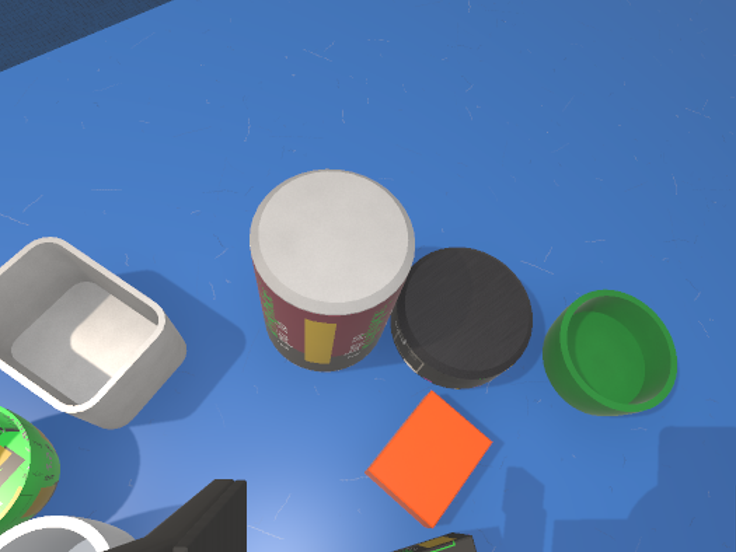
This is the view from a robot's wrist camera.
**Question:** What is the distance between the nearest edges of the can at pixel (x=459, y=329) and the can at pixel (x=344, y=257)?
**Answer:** approximately 3 mm

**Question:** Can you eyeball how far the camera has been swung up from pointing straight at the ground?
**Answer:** approximately 25 degrees

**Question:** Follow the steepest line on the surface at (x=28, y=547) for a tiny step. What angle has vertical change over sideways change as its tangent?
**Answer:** approximately 86 degrees

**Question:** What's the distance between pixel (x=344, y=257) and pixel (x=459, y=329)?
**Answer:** approximately 104 mm

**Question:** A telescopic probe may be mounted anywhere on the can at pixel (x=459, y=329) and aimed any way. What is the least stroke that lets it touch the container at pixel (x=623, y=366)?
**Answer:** approximately 17 mm

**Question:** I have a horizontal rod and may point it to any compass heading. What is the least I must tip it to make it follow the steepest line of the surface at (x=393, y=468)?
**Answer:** approximately 0 degrees

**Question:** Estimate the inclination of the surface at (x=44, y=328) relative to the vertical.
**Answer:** approximately 90 degrees

